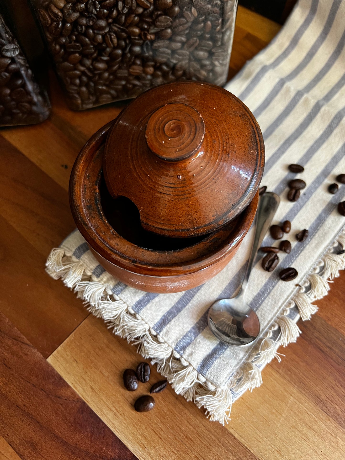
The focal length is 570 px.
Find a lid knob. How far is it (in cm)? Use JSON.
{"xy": [175, 131], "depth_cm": 29.5}
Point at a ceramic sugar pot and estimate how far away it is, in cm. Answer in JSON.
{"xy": [169, 186], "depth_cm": 30.5}
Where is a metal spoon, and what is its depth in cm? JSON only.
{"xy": [235, 308], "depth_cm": 37.8}
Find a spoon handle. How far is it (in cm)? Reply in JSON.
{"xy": [260, 229], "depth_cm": 39.6}
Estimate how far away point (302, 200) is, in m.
0.413
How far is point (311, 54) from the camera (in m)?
0.469
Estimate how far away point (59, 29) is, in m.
0.381
